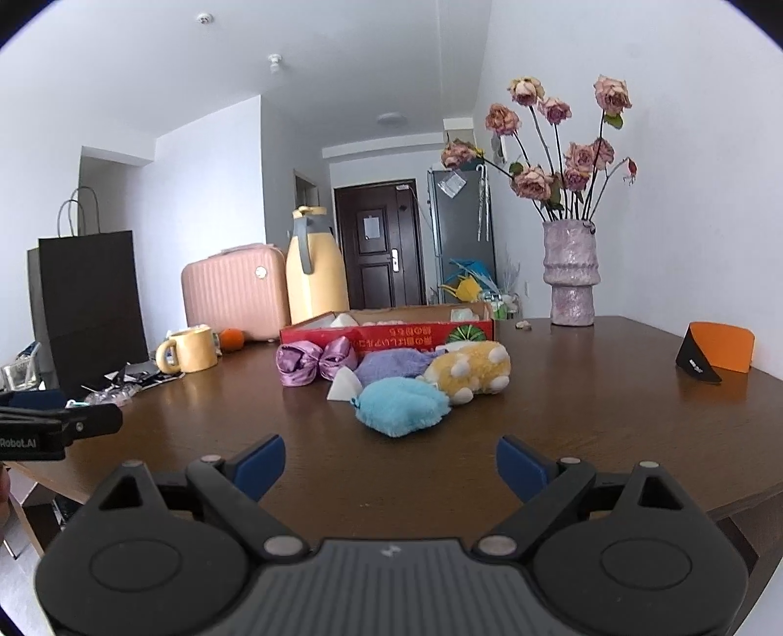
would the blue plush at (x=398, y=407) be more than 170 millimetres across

No

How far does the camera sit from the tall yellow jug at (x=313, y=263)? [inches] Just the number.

29.5

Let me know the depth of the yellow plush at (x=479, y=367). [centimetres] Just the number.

37.4

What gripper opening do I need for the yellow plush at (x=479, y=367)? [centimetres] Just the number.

5.2

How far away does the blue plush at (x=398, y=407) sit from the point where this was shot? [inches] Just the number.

12.3

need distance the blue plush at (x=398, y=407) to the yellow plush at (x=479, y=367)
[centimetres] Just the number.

11.0

